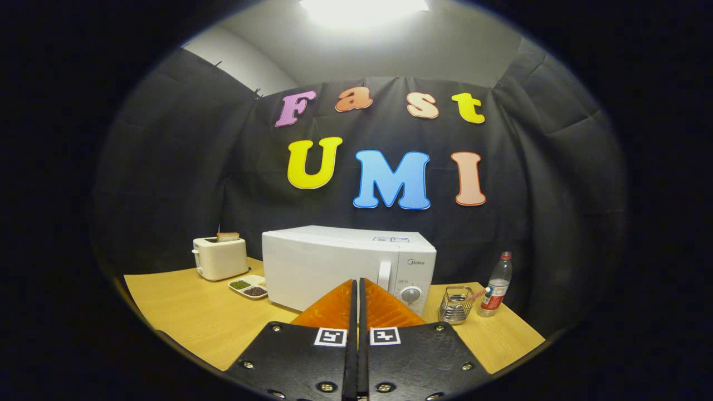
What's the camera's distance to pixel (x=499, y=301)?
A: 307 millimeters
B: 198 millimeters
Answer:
A
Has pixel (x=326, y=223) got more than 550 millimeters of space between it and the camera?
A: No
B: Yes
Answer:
B
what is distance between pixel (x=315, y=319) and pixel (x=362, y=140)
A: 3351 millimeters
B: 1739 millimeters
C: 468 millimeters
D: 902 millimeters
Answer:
D
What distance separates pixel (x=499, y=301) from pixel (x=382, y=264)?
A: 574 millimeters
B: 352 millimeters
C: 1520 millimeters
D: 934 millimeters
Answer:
B
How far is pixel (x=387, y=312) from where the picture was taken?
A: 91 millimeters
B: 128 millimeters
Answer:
A
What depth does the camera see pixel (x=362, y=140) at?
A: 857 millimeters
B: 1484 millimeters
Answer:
A
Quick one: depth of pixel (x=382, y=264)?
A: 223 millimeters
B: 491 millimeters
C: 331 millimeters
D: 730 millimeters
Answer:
C
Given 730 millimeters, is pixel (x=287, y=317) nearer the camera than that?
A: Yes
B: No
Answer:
A
